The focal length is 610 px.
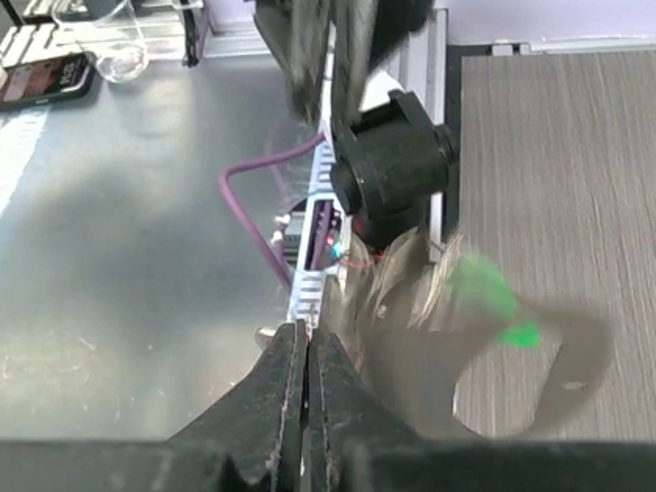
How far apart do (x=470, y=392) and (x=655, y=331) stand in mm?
149

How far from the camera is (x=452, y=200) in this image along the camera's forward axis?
0.56 metres

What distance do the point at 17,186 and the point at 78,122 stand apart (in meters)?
0.10

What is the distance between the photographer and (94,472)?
3.3cm

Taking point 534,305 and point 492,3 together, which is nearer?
point 534,305

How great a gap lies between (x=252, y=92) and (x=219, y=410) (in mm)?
632

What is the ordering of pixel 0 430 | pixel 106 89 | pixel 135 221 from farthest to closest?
pixel 106 89 > pixel 135 221 > pixel 0 430

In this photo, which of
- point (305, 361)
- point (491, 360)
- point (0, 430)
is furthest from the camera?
point (0, 430)

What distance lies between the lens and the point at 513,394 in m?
0.46

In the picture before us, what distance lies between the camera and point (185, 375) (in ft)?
1.66

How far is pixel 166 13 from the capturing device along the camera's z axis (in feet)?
2.63

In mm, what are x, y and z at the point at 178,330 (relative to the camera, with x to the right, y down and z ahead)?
(-131, 74, 532)

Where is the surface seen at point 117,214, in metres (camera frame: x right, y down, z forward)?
(-0.214, -0.032, 0.619)

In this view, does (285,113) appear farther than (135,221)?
Yes

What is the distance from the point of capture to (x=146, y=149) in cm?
66.6

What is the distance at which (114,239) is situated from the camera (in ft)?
1.97

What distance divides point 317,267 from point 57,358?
0.25 meters

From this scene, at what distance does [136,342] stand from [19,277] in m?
0.16

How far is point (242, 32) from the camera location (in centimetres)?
74.9

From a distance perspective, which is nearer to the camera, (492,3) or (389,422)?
(389,422)

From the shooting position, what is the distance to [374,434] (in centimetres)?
8.2

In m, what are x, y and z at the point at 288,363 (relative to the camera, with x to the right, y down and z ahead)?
(-0.008, 0.022, 0.115)

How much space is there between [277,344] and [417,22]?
13.7 cm
